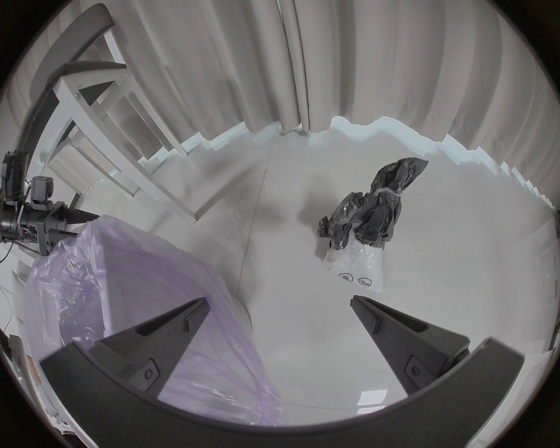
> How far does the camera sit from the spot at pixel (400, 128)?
Around 37.9 centimetres.
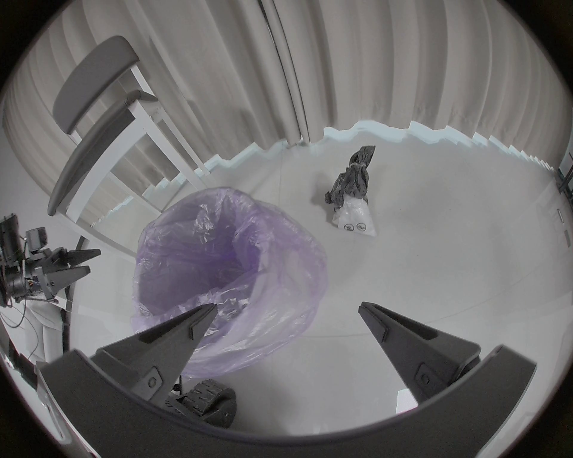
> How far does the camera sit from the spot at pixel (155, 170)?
Around 75.3 centimetres.
